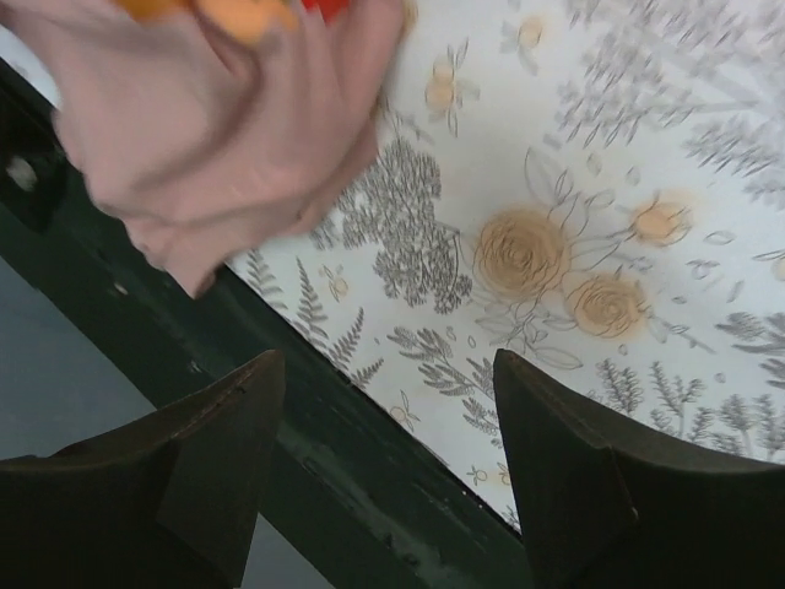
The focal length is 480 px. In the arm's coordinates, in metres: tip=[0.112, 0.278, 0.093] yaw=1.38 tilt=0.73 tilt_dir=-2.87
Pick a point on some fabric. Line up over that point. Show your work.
Fabric: pixel (222, 146)
Where the gripper would land: (458, 301)
Gap right in the picture ~ -0.083 m
Gap up in the picture ~ 0.069 m
Picture right, in the arm's axes = (cos(yaw), sin(yaw)) = (cos(1.38), sin(1.38)) = (0.190, 0.982)
Picture up, in the arm's axes = (-sin(yaw), cos(yaw)) = (-0.982, 0.190)
Move = gap right * picture right + gap up * picture up = -0.083 * (0.190, 0.982) + 0.069 * (-0.982, 0.190) = (-0.084, -0.068) m
Target = tip + move = (0.112, 0.278) + (-0.084, -0.068) = (0.028, 0.210) m
Distance to move = sqrt((-0.084)**2 + (-0.068)**2) = 0.108 m
Lined up before moving (within 0.02 m)? 0.108 >= 0.02, so no
